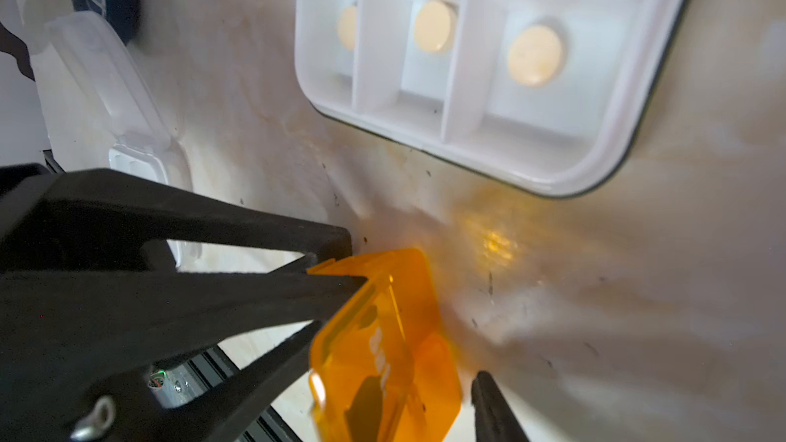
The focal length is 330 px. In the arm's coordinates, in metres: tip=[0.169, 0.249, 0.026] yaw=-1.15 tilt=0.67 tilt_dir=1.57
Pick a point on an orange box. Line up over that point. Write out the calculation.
Orange box: at (374, 383)
Spot straight below the gripper: (431, 399)
Offset right in the picture ≈ -0.002 m
Offset up in the picture ≈ 0.016 m
Picture right, in the arm's axes = (cos(yaw), sin(yaw)) = (cos(-1.15), sin(-1.15)) = (0.408, -0.913)
Picture up, in the arm's axes = (-sin(yaw), cos(yaw)) = (0.913, 0.408)
Move = offset right * picture right + offset up * picture up = -0.002 * (0.408, -0.913) + 0.016 * (0.913, 0.408) = (0.014, 0.008) m
Target = tip + move = (0.169, 0.249) + (0.014, 0.008) = (0.183, 0.257) m
Distance to move = sqrt(0.014^2 + 0.008^2) = 0.016 m
Lined up already (within 0.02 m)? 0.016 < 0.02, so yes
